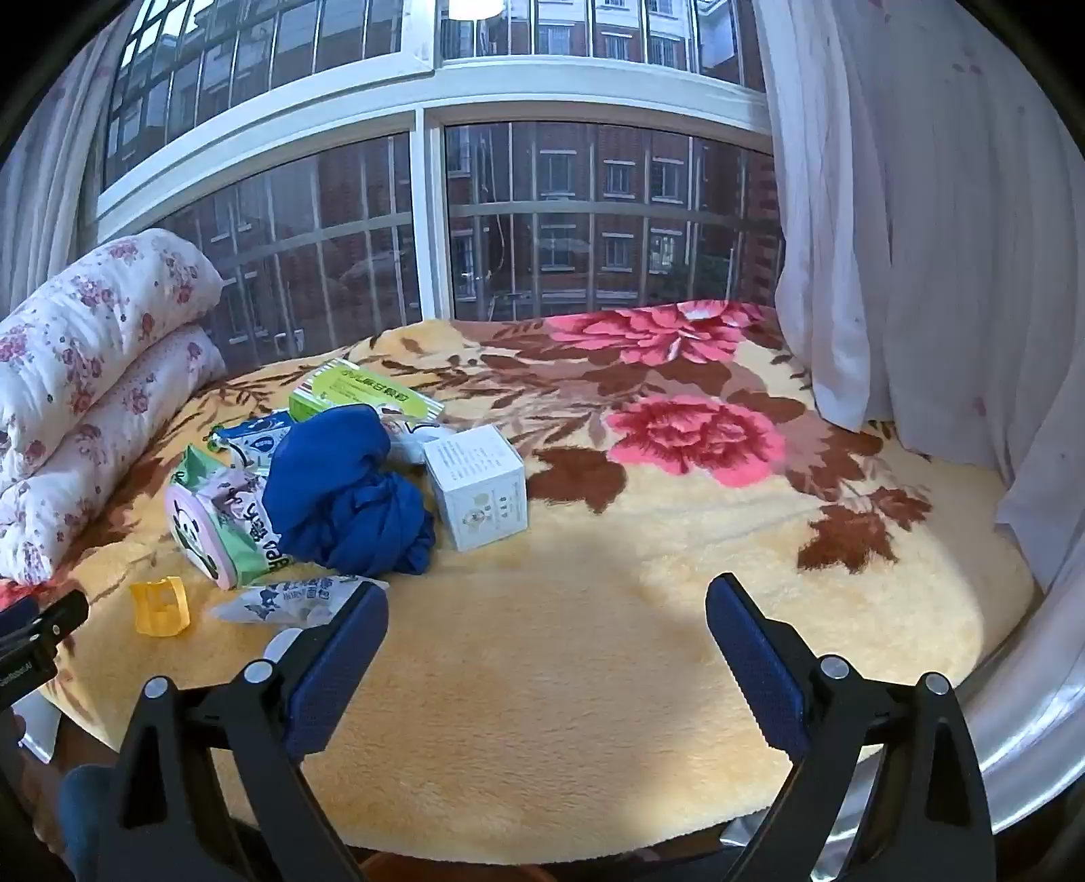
whats closer to the camera the white cube box at (476, 473) or the blue cloth at (348, 515)
Tell me briefly.

The blue cloth, by the look of it.

Before I do anything, I need to know how wide the white cube box at (476, 473) is. [centimetres] Tell me briefly.

About 6.2 centimeters across.

Can you estimate how far the white cube box at (476, 473) is from the yellow floral blanket at (548, 702)? [centimetres] Tell me briefly.

15.5 centimeters

